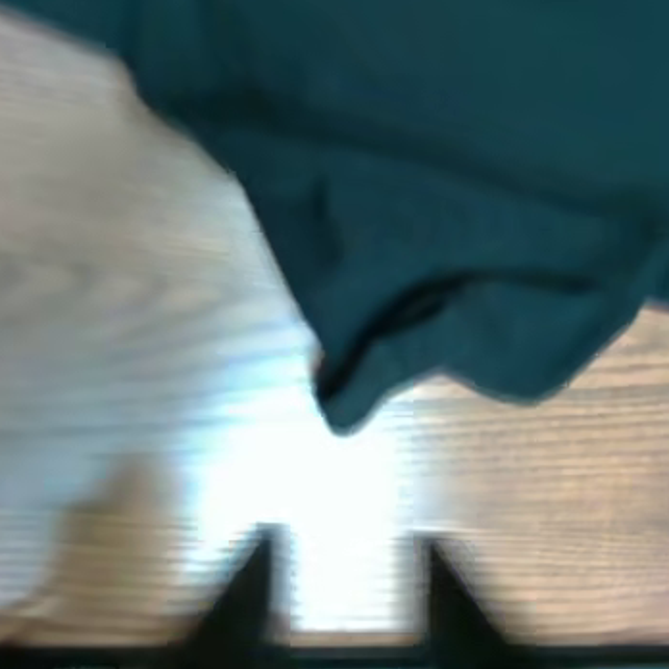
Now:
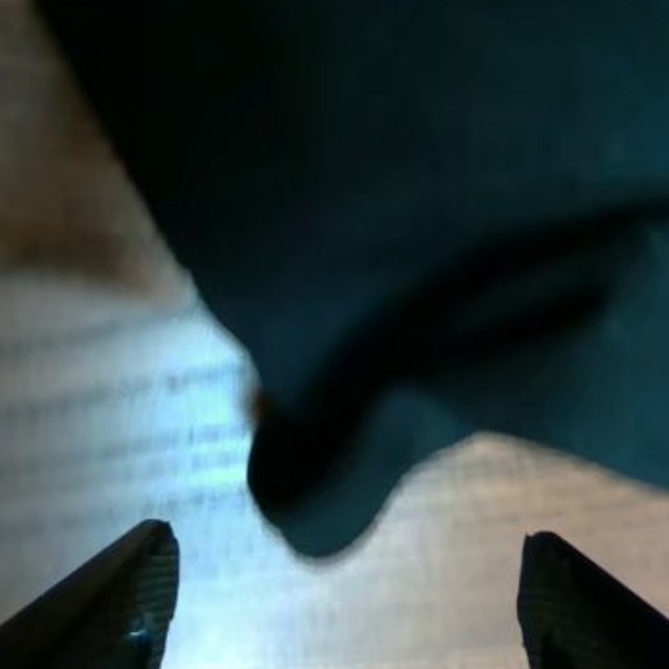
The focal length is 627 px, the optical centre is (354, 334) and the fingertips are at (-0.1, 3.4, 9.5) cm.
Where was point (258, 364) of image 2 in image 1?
[321, 341]
